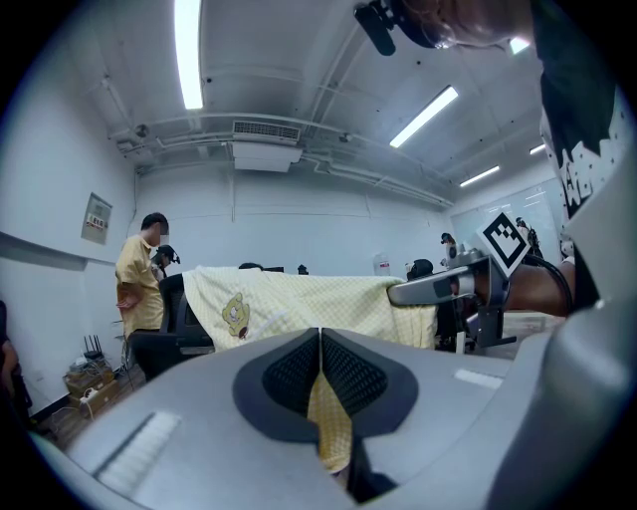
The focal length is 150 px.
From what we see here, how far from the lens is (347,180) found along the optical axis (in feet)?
10.050

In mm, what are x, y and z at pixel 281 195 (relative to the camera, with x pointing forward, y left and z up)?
(2481, 651, 1015)

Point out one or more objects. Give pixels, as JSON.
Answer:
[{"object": "chair", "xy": [164, 344]}]

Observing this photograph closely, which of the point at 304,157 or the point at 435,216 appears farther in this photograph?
the point at 435,216

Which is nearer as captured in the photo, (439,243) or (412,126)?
(412,126)

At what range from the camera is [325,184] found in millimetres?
2842

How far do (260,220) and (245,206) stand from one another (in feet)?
1.130

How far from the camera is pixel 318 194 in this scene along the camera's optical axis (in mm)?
2747

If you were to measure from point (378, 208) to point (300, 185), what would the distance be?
1.850m

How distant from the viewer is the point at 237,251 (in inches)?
82.70

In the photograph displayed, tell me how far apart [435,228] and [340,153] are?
3824mm

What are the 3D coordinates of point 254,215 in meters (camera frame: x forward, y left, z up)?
(2.270, 1.033, 0.616)

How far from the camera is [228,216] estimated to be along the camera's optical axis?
2.115 meters

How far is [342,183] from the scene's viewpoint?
2.998 meters

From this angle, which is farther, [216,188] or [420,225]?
[420,225]

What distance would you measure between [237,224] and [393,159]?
12.022 feet

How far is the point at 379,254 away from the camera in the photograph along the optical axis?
9.457ft

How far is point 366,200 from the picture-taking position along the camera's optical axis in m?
3.158
